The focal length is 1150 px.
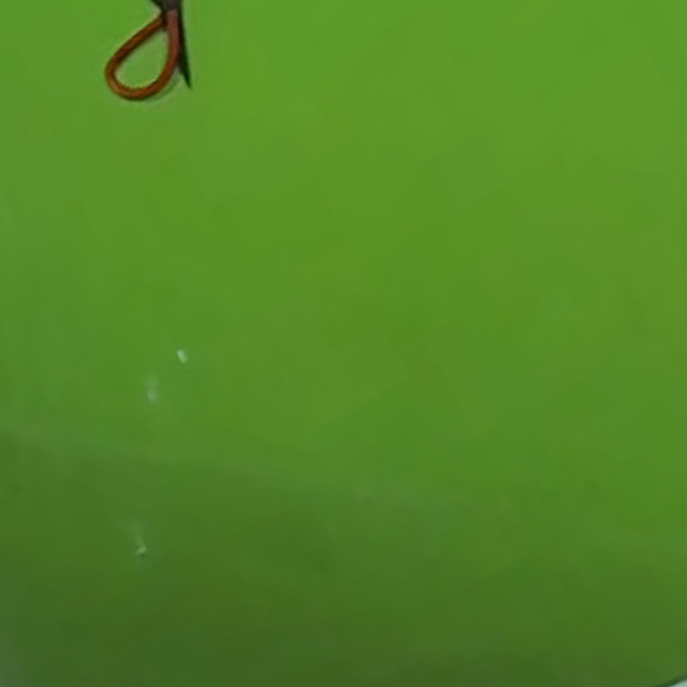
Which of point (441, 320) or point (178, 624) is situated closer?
point (441, 320)

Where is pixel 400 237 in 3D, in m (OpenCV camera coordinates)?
(0.054, -0.102, 1.098)

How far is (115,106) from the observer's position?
1.014 meters

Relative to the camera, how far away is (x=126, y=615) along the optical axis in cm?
142.3

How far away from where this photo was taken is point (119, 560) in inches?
54.04

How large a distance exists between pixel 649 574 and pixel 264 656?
19.69 inches

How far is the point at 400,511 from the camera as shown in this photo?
1307 mm

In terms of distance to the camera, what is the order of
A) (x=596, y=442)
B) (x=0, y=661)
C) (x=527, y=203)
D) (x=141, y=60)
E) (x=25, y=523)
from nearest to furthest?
(x=141, y=60) → (x=527, y=203) → (x=596, y=442) → (x=25, y=523) → (x=0, y=661)

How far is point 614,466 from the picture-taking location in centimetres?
122.6

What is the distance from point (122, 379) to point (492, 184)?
0.434 meters

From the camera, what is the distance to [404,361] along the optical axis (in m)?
1.168

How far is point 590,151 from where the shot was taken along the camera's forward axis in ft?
3.503

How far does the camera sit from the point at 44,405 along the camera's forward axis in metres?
1.232

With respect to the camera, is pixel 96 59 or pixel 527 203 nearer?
pixel 96 59

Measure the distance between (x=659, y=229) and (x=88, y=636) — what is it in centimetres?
85.9

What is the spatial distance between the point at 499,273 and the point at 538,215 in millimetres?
70

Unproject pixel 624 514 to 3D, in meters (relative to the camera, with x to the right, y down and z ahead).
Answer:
(0.311, 0.189, 1.260)

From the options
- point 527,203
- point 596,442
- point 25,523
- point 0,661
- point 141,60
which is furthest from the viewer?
point 0,661

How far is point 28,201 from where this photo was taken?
1075 mm

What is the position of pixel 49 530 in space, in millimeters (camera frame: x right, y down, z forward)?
(-341, 217, 1348)

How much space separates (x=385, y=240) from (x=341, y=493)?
1.088 feet

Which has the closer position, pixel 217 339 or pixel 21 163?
pixel 21 163

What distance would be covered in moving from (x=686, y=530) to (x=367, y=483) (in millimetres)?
353
